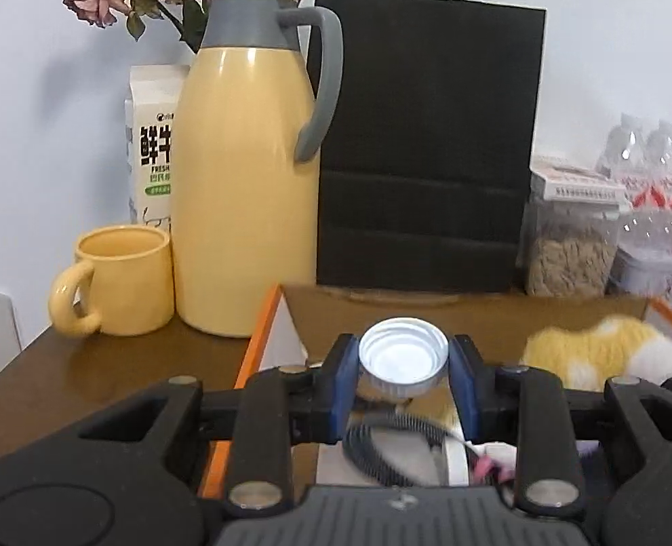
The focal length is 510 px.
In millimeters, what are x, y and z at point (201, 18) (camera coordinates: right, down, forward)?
(-157, -273, 495)

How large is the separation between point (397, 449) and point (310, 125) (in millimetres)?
251

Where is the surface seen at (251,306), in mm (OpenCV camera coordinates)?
(-74, 30, 440)

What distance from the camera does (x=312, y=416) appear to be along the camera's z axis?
4.02 inches

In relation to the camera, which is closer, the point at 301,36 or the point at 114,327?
the point at 114,327

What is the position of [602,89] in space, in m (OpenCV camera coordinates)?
(0.350, -0.241, 0.572)

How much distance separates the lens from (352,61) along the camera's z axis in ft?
1.658

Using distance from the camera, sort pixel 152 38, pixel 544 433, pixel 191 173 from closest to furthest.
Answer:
pixel 544 433 → pixel 191 173 → pixel 152 38

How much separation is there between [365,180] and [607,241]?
28.6 centimetres

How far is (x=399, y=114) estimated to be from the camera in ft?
1.695

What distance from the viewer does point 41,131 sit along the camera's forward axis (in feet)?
2.234

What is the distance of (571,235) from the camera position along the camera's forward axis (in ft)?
1.718

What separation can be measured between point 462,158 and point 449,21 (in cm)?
15.0

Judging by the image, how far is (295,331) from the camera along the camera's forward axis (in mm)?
401

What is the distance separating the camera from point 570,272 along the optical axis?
1.748ft

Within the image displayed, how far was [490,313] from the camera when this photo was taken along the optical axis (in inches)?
15.50

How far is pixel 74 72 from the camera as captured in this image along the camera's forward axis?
642mm

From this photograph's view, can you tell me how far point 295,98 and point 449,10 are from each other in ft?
0.695

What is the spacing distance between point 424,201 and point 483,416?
460 millimetres

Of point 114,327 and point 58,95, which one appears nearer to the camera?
point 114,327

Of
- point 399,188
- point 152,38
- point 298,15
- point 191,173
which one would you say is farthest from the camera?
point 152,38

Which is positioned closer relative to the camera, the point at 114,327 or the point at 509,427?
the point at 509,427

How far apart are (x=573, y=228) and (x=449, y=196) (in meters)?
0.147
